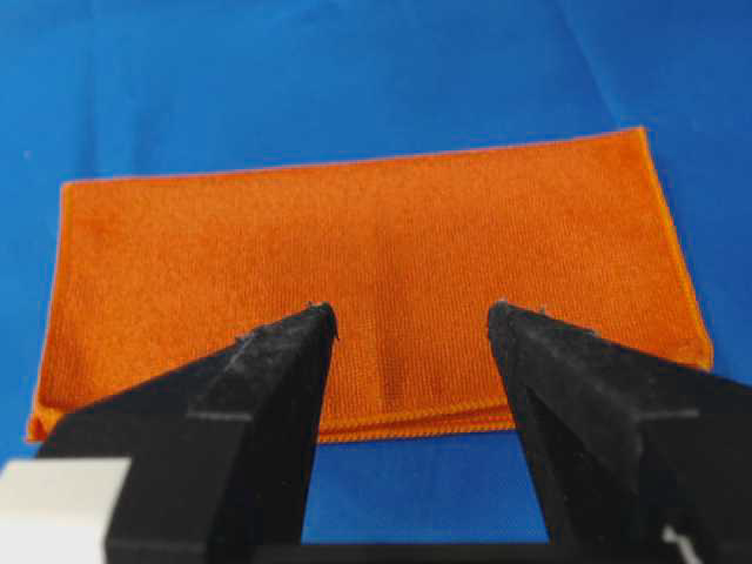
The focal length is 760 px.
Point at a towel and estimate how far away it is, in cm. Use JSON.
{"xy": [366, 283], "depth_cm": 34.6}
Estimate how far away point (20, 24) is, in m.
0.469
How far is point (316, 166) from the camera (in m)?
0.379
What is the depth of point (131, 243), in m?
0.362
